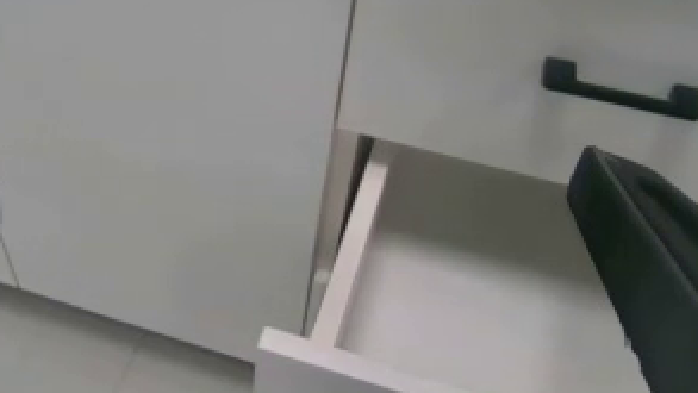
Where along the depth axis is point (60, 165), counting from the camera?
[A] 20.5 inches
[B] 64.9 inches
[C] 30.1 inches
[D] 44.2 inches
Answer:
C
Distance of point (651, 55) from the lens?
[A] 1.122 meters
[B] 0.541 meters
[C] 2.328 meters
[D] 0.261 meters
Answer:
B
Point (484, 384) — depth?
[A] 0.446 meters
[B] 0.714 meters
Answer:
B
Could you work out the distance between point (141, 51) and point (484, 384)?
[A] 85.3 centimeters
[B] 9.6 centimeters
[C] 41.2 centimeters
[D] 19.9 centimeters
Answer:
C
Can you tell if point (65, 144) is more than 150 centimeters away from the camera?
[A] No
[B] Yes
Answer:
A
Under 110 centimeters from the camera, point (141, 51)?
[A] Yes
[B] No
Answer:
A
